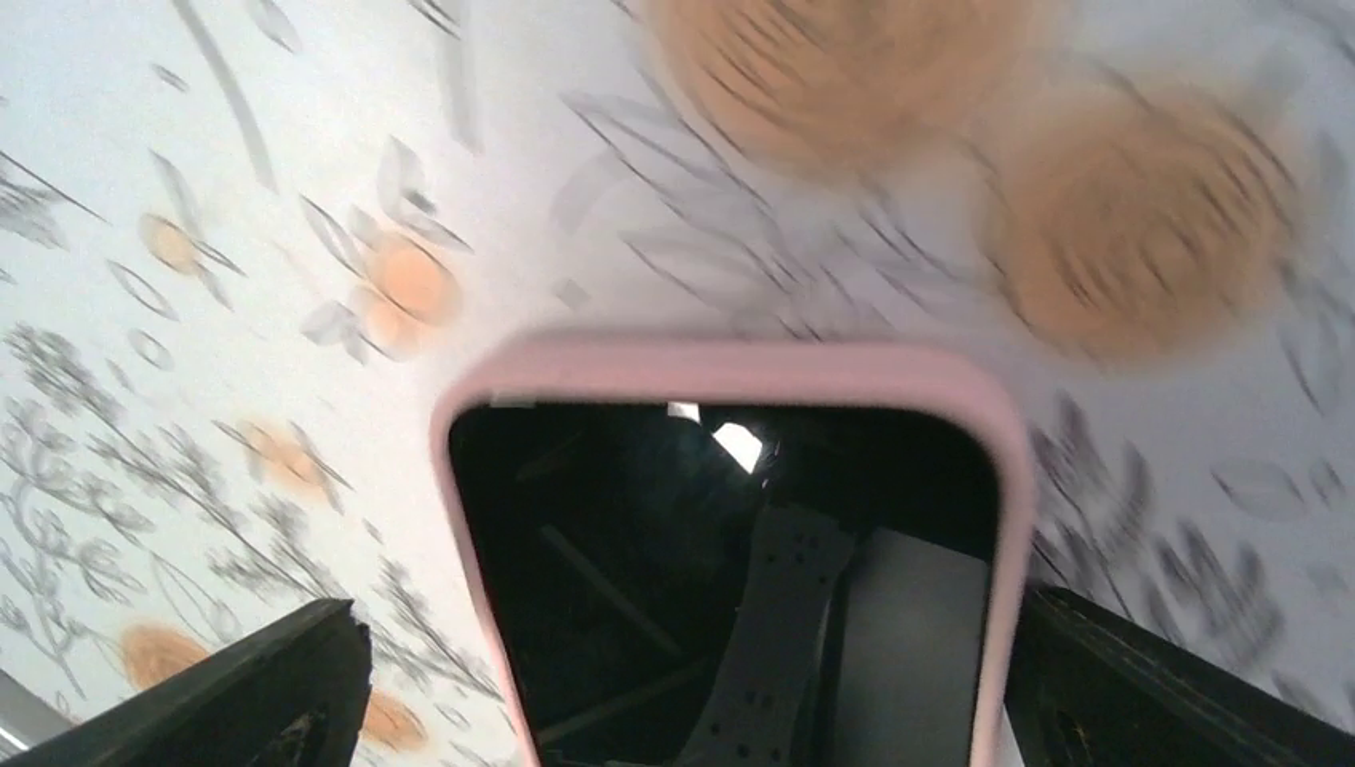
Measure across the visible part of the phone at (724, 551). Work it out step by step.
True size: about 8.8 cm
Edges: (459, 551), (1028, 551)
Size in pixels = 1028 - 459 = 569 px
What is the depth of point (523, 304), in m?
0.093
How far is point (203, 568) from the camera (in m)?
0.142
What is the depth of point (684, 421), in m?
0.092
